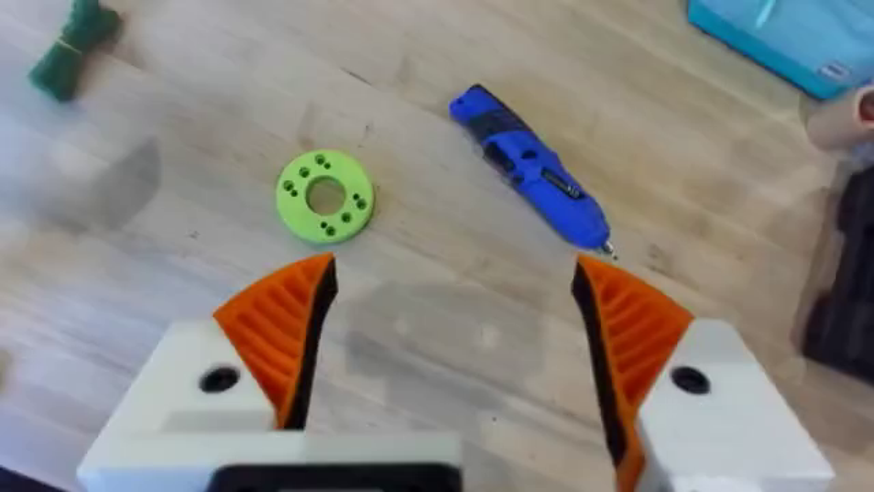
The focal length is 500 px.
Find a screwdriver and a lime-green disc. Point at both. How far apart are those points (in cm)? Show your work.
Screwdriver: pixel (529, 168), depth: about 49.0 cm
Lime-green disc: pixel (325, 194), depth: about 49.3 cm
Gap across the image: about 20.2 cm
Depth gap = 49.3 - 49.0 = 0.3 cm
Straight-line distance = sqrt(gap across the image^2 + depth gap^2) = sqrt(20.2^2 + 0.3^2) = 20.2 cm
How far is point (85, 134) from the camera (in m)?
0.467
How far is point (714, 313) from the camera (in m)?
0.557
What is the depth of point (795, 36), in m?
0.548
